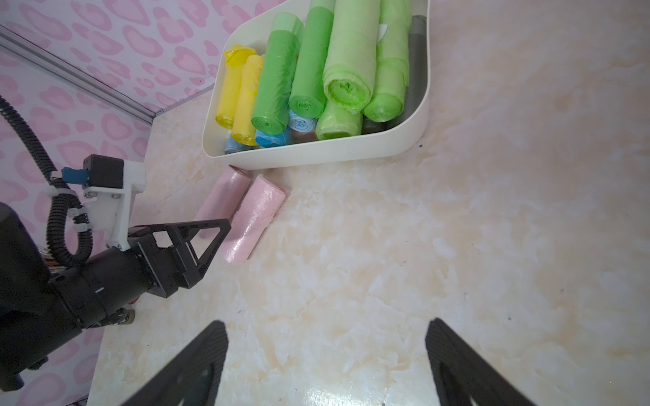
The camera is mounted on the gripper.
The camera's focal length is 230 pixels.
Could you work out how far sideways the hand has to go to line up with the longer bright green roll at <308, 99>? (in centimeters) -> 1.8 cm to the left.
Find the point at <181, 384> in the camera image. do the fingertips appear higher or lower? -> Higher.
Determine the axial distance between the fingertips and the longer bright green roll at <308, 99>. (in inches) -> Roughly 8.7 in.
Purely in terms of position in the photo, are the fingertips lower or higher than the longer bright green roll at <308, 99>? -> Lower.
